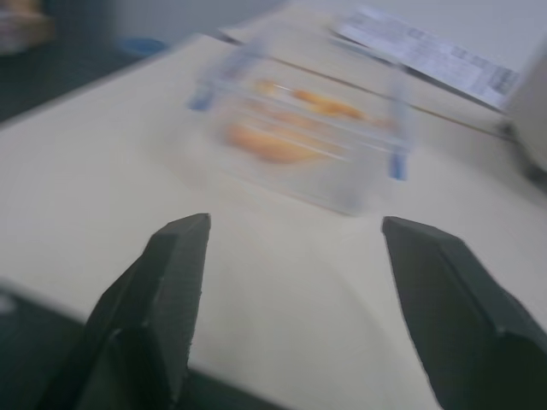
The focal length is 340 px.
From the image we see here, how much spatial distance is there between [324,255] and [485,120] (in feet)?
1.017

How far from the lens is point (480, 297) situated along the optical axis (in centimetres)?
6.3

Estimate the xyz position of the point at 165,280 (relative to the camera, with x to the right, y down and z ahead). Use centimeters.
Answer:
(-2.1, 1.4, 6.5)

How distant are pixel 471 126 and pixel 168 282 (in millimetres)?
375

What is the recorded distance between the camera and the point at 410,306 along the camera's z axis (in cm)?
8.6

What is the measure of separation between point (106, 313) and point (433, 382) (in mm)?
69

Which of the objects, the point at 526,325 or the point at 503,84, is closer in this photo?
the point at 526,325

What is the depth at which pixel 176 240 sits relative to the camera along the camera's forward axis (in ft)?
0.242

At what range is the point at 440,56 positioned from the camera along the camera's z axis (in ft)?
1.612

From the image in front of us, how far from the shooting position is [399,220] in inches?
3.64

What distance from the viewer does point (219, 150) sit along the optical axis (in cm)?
21.9

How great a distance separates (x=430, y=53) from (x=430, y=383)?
0.536 m

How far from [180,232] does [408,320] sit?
63mm

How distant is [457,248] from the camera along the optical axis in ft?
0.230

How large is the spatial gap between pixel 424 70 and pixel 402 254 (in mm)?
435

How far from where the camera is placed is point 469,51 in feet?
1.659

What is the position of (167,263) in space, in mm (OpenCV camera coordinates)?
(-21, 11, 67)

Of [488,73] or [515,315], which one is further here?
[488,73]

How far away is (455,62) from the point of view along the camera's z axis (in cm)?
48.5

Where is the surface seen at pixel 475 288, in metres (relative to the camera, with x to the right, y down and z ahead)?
(0.039, 0.016, 0.064)
